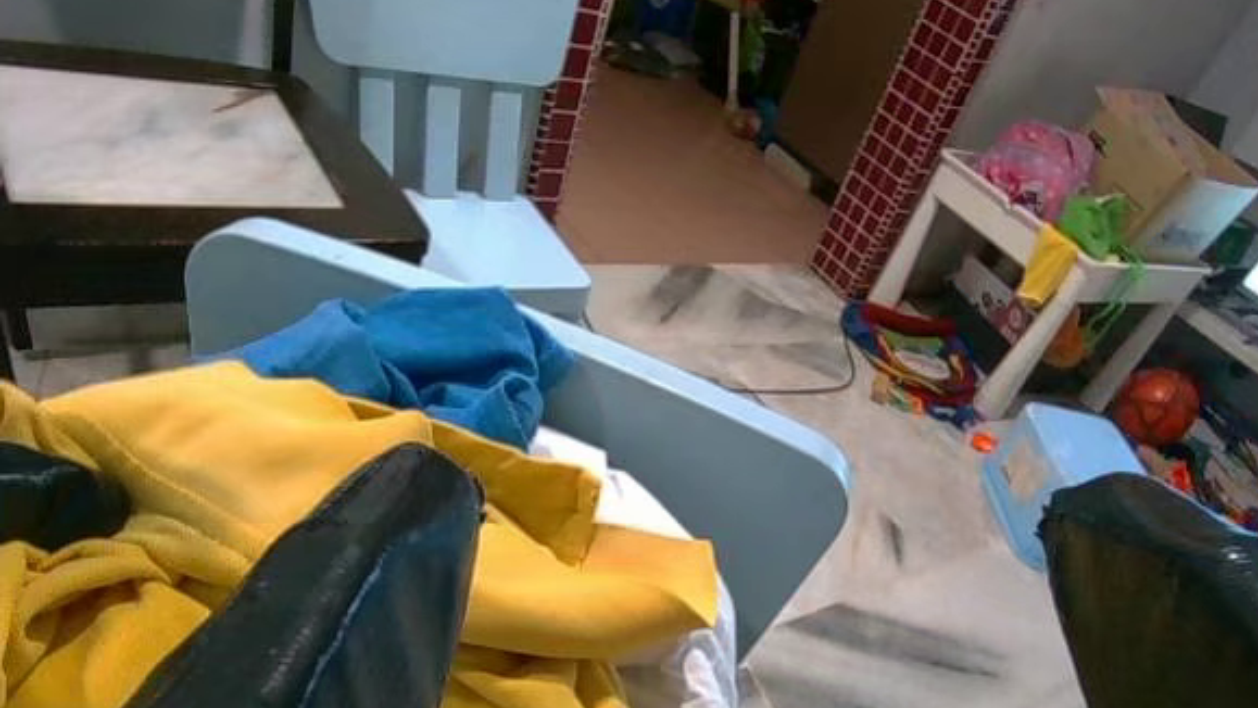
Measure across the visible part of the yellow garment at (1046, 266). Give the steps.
Physical span ≈ 13.6 cm
Edge pixels: (1029, 302), (1062, 236)
Span in the image = √((1062 − 1029)² + (302 − 236)²) = 74 px
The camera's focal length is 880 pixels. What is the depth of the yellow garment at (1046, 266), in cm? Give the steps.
Depth = focal length × physical span ÷ span in the image = 880 × 13.6 ÷ 74 = 161.7 cm
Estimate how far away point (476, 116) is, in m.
1.25
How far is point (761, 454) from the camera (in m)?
0.45
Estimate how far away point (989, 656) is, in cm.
133.4
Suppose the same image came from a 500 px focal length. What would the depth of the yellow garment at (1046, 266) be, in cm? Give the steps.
Depth = focal length × physical span ÷ span in the image = 500 × 13.6 ÷ 74 = 91.9 cm
